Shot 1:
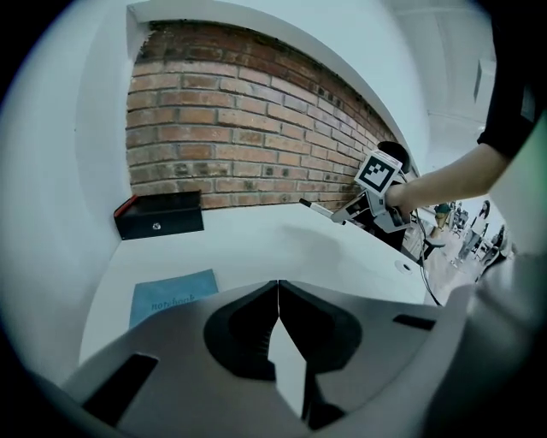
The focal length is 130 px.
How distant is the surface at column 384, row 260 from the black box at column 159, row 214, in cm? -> 62.8 centimeters
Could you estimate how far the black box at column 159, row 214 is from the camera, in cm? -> 25.5 centimeters
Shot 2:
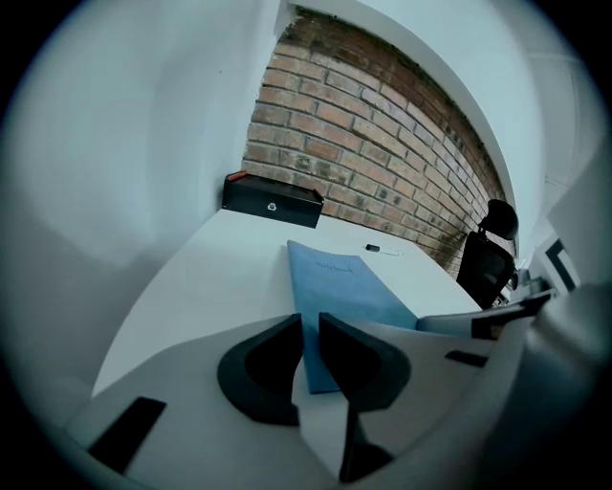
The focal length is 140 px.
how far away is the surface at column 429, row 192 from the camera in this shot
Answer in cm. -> 52.6 centimeters
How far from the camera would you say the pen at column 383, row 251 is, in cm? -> 39.0 centimeters
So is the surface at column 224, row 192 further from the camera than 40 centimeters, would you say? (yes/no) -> No
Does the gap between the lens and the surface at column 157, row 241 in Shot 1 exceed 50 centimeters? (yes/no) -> No
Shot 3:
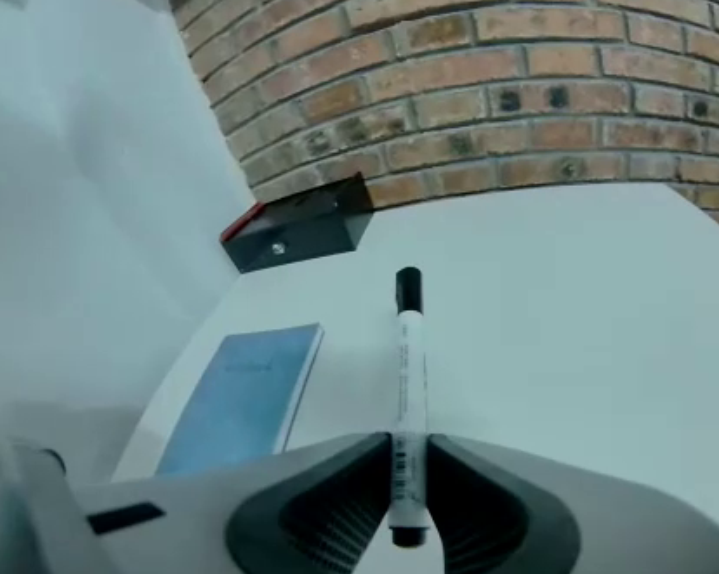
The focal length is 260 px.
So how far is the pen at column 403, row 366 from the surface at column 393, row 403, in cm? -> 7.8 centimeters
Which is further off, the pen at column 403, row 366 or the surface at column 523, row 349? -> The surface at column 523, row 349
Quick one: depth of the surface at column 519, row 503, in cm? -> 4.5 centimeters
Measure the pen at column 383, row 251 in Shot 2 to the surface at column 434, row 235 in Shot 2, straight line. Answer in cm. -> 56.7 centimeters
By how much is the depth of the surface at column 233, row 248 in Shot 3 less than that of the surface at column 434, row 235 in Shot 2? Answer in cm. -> 20.5 centimeters
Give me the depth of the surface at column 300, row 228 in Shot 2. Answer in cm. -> 35.6 centimeters
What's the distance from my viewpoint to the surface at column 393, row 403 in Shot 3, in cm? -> 18.3 centimeters
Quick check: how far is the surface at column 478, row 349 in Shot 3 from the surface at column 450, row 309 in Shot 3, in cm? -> 5.4 centimeters
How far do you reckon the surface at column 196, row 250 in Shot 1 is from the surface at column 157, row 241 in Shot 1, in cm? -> 11.7 centimeters
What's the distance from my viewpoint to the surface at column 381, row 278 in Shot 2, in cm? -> 27.0 centimeters
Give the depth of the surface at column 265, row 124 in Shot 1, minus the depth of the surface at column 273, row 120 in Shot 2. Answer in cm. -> 7.8 centimeters
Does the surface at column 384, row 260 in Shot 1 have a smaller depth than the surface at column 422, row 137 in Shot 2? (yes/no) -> Yes
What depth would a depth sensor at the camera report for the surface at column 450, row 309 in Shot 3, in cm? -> 23.3 centimeters
